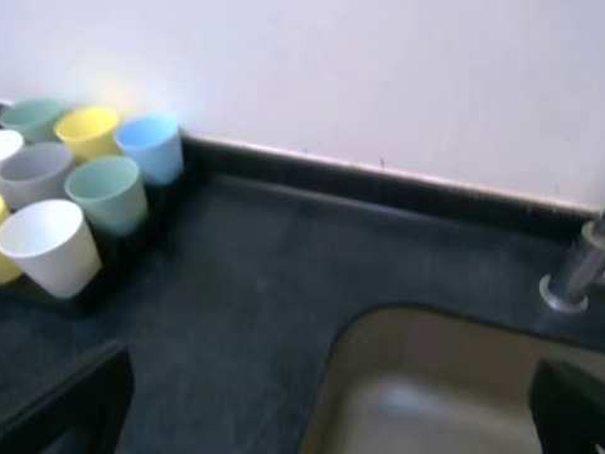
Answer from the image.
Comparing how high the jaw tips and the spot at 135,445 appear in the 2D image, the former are higher.
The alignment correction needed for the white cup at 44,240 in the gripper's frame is 28.8 centimetres left and 12.3 centimetres down.
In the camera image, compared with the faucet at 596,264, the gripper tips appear lower.
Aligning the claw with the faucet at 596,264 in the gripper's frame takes 23.7 centimetres right and 13.3 centimetres down.
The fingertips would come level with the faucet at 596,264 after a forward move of 25.1 centimetres.
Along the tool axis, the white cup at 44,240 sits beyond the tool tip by 26.8 centimetres.
